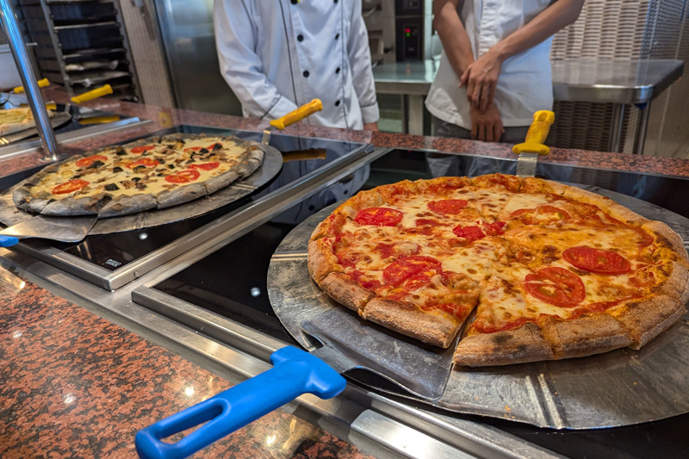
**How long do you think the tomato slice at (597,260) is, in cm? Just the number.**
7.3

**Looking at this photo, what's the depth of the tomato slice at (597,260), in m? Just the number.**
0.624

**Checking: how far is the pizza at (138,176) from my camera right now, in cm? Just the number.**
95.5

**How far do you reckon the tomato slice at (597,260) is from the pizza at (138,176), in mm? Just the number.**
693

